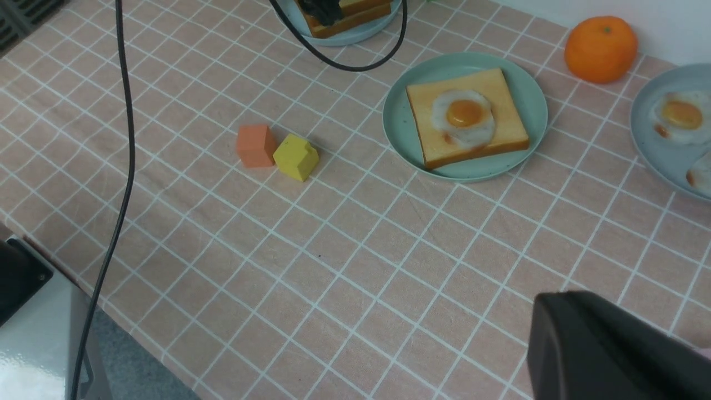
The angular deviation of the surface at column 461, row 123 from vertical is 77°.
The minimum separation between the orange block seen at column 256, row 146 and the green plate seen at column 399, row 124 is 0.127 m.
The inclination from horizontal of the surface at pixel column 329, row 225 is 0°.
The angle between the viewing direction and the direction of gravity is 32°.
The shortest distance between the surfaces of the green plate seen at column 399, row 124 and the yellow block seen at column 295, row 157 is 0.084 m.
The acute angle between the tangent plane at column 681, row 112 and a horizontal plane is 3°.
